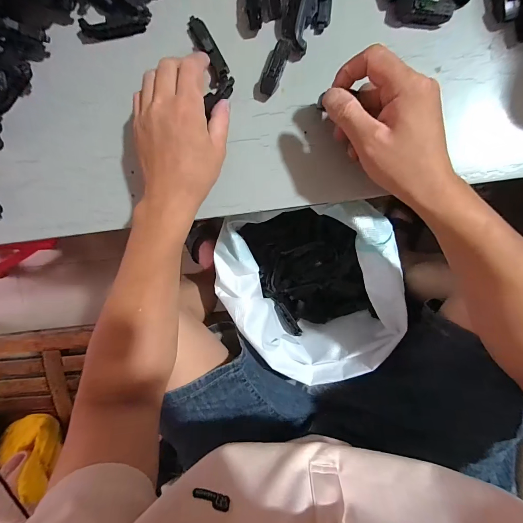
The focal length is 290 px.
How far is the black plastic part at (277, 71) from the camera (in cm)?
30.5
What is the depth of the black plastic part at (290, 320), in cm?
52.6
